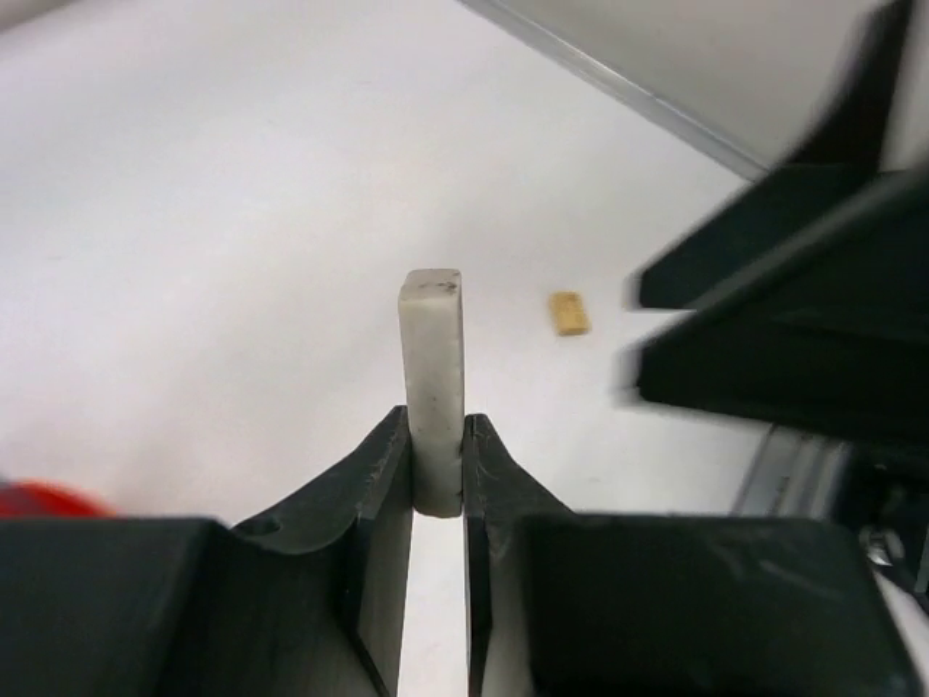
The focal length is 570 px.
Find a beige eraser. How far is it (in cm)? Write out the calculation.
Pixel: (566, 305)
Opposite edges: (561, 292), (576, 335)
Apparent span = √((576 - 561)² + (335 - 292)²) = 46 px
Physical span ≈ 3.5 cm
Distance from the camera = focal length × physical span / apparent span = 570 × 3.5 / 46 = 43.4 cm
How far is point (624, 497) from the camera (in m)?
0.385
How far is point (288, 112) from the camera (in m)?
0.487
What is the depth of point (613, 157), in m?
0.538
